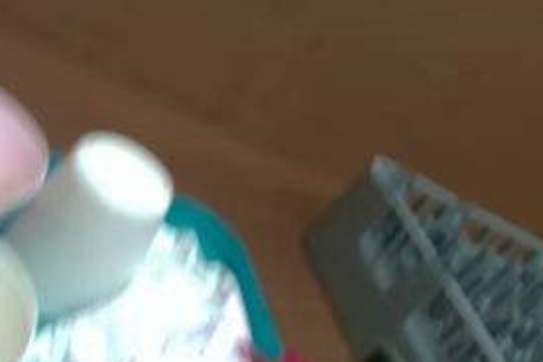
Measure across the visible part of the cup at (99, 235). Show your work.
Actual size ≈ 6.2 cm
Edges: (42, 189), (138, 267)
Size in the image = √((138 − 42)² + (267 − 189)²) = 124 px
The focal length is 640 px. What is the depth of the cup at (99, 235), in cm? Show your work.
Distance = focal length × actual size ÷ size in the image = 640 × 6.2 ÷ 124 = 32.0 cm
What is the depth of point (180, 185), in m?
0.537
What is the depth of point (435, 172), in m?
0.860
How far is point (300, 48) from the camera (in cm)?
66.4
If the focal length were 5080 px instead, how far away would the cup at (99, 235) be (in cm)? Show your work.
Distance = focal length × actual size ÷ size in the image = 5080 × 6.2 ÷ 124 = 254.0 cm
